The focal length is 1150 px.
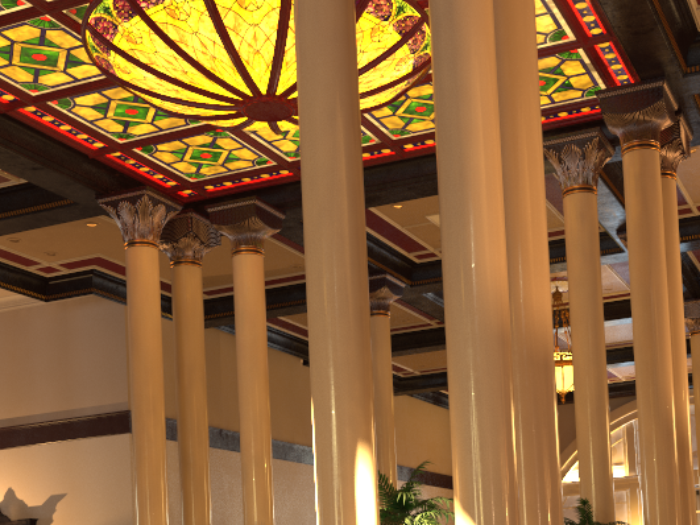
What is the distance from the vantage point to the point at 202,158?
1334cm

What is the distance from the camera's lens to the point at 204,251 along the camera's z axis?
14244 millimetres

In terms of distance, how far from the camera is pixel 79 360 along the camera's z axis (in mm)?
17968

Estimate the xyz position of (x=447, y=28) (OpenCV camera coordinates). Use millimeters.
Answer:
(516, -1217, 6584)

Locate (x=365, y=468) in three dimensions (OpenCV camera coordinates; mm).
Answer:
(80, 1110, 6281)

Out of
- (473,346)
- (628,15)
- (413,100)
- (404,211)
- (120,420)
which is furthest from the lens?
(120,420)

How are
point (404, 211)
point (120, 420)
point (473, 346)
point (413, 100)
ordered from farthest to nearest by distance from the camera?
point (120, 420), point (404, 211), point (413, 100), point (473, 346)

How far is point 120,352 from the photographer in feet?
58.0

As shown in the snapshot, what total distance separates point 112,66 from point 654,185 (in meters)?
4.87

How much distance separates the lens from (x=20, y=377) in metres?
18.4

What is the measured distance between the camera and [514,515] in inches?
231

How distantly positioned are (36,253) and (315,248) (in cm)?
1054

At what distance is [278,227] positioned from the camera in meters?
14.0

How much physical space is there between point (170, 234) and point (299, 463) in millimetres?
8578

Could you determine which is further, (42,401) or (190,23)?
(42,401)

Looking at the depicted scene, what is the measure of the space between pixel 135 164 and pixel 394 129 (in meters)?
2.89

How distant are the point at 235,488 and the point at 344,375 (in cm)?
1358

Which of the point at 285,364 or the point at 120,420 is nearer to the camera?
the point at 120,420

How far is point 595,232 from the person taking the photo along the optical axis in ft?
39.2

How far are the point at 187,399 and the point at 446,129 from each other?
7858 millimetres

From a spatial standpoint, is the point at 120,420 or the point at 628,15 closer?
the point at 628,15

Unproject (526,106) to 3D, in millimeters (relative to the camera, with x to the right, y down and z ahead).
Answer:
(1053, -925, 7249)

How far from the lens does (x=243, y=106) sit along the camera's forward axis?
10.6 meters
